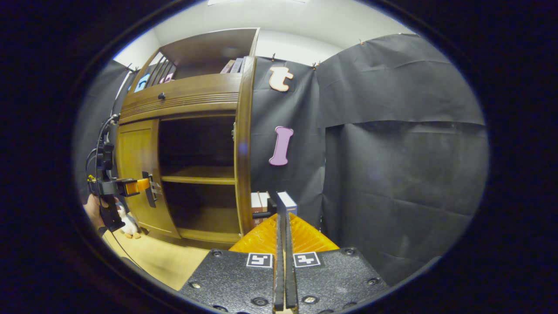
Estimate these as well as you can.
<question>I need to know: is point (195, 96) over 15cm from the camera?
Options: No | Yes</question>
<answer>Yes</answer>
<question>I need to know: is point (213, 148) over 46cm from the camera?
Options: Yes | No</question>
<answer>Yes</answer>
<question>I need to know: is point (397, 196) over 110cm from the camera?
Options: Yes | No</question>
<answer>No</answer>
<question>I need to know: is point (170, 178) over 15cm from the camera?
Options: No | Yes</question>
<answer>Yes</answer>
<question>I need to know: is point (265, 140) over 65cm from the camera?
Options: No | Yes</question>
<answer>Yes</answer>
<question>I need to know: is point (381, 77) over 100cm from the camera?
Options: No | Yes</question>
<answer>No</answer>
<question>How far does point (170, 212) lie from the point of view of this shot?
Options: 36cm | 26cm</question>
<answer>36cm</answer>
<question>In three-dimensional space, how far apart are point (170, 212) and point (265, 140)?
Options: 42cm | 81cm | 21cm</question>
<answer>81cm</answer>
